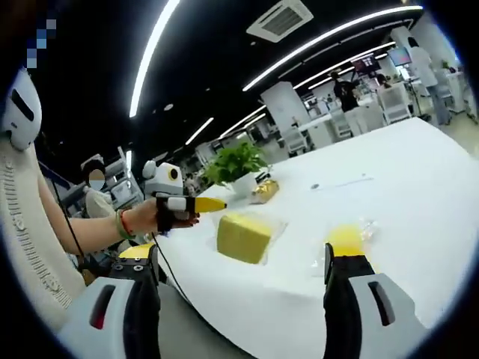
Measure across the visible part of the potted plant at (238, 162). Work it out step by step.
Actual size ≈ 26.7 cm
Edge pixels: (227, 183), (248, 144)
Apparent size = sqrt((248 - 227)^2 + (183 - 144)^2) = 44 px
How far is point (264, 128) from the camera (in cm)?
533.6
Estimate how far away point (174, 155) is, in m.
5.315
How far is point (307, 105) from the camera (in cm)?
506.5
